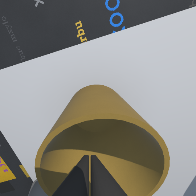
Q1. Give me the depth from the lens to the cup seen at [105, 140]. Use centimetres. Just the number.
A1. 15.6

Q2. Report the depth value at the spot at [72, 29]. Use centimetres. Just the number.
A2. 13.1

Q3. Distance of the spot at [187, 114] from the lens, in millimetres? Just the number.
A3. 170

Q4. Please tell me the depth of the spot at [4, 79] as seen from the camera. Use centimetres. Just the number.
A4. 14.4

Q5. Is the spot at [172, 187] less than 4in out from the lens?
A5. no

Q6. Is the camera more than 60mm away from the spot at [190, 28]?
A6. yes

